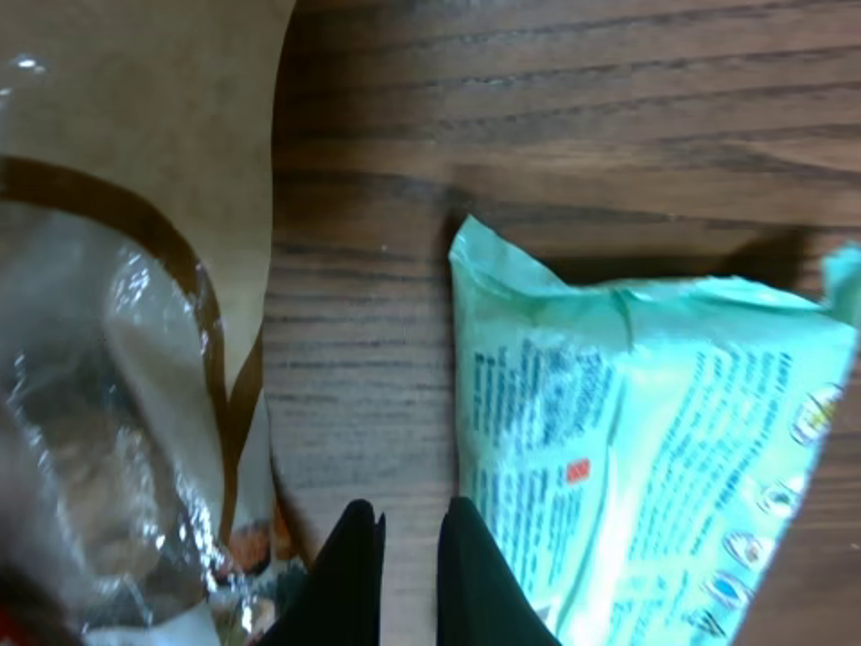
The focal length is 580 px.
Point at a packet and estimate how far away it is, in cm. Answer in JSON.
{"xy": [650, 388], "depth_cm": 10.3}
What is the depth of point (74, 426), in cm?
10.3
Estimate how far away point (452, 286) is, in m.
0.109
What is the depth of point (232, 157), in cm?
9.5
